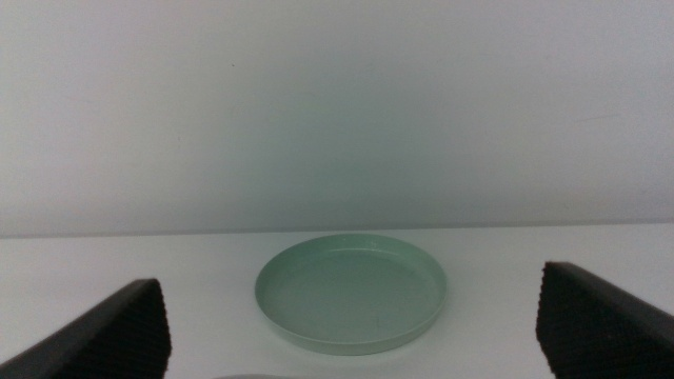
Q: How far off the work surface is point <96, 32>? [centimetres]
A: It's 21.7 centimeters up.
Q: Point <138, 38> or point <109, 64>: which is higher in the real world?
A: It's point <138, 38>.
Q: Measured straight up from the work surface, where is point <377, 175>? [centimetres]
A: It's 3.8 centimeters up.
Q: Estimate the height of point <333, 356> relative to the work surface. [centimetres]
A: Its height is 0.0 centimeters.
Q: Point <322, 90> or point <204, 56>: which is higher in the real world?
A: It's point <204, 56>.
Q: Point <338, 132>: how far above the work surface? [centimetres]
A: Its height is 9.8 centimeters.
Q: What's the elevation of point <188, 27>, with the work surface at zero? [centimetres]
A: Its height is 22.5 centimeters.
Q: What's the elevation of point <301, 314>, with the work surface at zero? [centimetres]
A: It's 0.0 centimeters up.
